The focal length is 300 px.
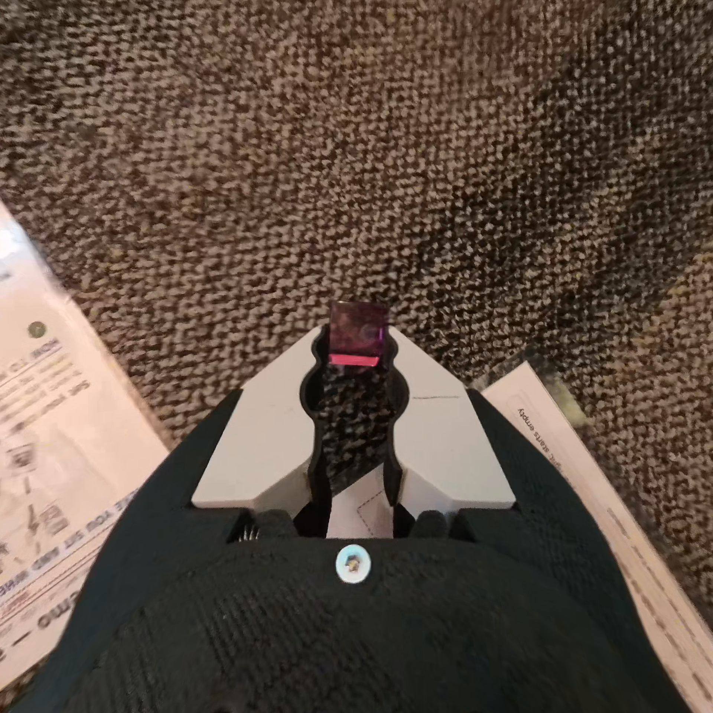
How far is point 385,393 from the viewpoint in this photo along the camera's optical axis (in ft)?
0.54

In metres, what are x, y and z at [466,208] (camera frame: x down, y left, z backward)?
(-0.089, -0.066, -0.179)

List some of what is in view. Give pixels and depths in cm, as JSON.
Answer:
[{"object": "small translucent purple cube", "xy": [357, 337], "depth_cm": 13.4}]

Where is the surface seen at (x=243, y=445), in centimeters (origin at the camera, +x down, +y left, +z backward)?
(2.3, 2.9, -7.6)

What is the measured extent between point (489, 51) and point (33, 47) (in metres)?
0.27

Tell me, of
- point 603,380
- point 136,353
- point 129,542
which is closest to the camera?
point 129,542

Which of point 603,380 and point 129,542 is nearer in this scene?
point 129,542

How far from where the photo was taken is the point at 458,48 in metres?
0.19

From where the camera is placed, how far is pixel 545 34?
0.642 feet

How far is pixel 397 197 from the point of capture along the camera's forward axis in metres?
0.18

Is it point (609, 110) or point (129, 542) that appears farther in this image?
point (609, 110)

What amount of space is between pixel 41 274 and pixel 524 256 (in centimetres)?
26.5

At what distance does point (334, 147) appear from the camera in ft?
0.58

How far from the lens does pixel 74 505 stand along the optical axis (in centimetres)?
14.5

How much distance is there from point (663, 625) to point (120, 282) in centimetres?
34.5

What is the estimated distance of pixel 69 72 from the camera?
6.54 inches

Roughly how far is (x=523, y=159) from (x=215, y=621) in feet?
0.81

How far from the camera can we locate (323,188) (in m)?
0.17
